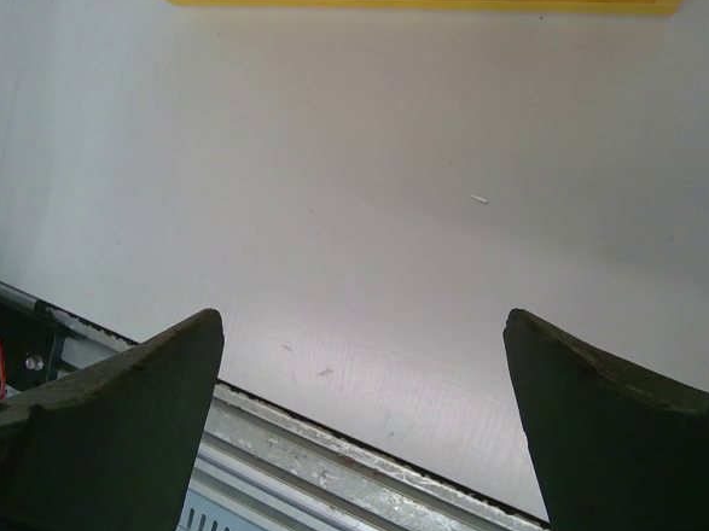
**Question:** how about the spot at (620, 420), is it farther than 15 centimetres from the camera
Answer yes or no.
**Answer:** no

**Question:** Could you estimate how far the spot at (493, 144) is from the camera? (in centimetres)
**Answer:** It's 28.9 centimetres away.

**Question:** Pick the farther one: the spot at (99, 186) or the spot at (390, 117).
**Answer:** The spot at (99, 186).

